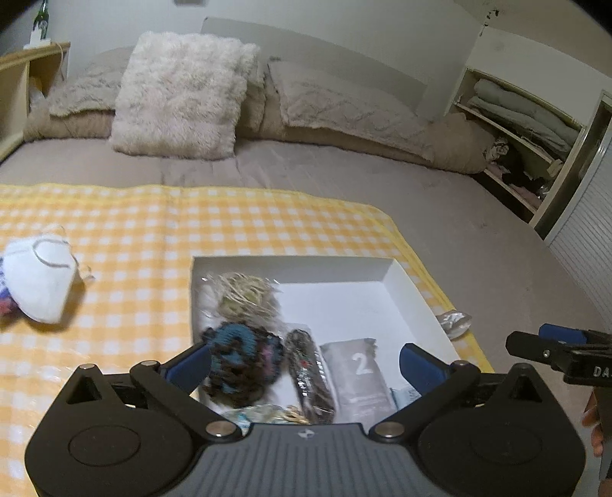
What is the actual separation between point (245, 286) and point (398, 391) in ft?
0.746

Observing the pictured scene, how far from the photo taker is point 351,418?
0.908 feet

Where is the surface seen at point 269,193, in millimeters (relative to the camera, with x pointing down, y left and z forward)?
(-180, 78, 582)

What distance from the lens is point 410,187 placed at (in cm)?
87.6

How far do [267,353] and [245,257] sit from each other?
0.135 m

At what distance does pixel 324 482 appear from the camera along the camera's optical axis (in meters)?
0.044

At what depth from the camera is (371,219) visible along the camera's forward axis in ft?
2.078

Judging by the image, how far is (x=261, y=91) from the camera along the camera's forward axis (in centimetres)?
77.4

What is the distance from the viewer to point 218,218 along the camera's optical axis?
1.587 feet

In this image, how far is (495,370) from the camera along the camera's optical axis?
398 mm

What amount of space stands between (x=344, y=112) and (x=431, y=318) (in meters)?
0.800

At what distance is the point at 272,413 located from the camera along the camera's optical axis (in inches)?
9.58

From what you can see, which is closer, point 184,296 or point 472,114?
point 184,296

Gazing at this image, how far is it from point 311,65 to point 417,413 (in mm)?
1331

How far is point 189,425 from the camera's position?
0.198 feet

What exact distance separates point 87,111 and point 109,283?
2.061 feet

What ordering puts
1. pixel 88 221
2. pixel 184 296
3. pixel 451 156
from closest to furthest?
pixel 184 296 < pixel 88 221 < pixel 451 156

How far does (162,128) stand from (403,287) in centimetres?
64.2

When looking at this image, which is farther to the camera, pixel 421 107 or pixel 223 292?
pixel 421 107

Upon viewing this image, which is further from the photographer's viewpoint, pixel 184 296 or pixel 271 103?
pixel 271 103

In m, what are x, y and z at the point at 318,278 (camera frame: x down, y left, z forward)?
(0.000, -0.018, 0.427)

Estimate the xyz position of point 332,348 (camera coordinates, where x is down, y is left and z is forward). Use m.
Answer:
(0.084, -0.033, 0.337)

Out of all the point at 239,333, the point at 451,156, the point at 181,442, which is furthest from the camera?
the point at 451,156
